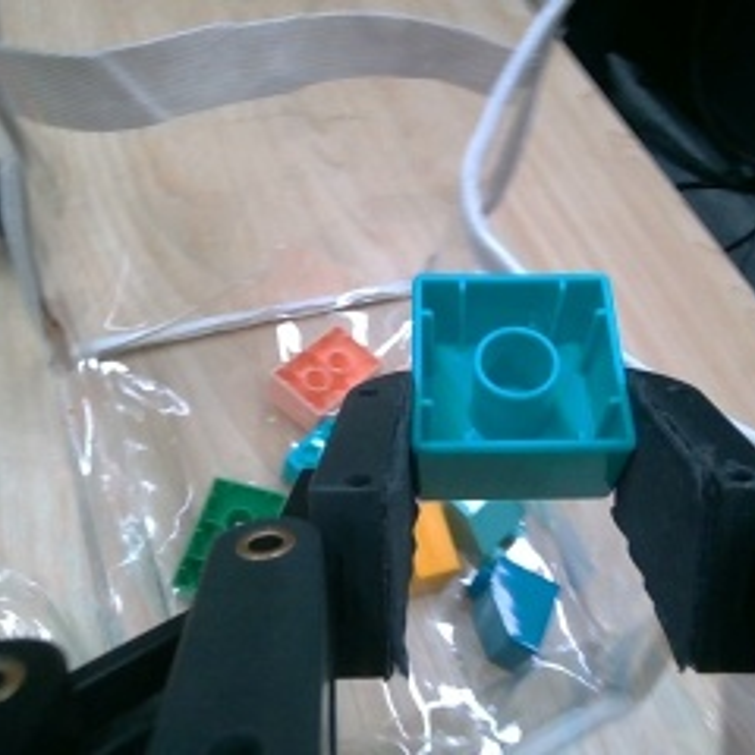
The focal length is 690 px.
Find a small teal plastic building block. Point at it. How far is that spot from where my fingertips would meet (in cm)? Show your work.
Where the fingertips would meet: at (515, 417), depth ≈ 11.2 cm
Small teal plastic building block: at (520, 397), depth ≈ 9.1 cm
Ahead = object depth − fingertip depth = 9.1 − 11.2 = -2.1 cm
Right of the fingertips ≈ -0.1 cm
Down from the fingertips ≈ -0.4 cm
Distance = √(ahead² + right² + down²) = √((-2.1)² + (-0.1)² + (-0.4)²) = 2.1 cm
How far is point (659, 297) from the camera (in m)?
0.446
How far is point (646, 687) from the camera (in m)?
0.286
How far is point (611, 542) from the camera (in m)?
0.343
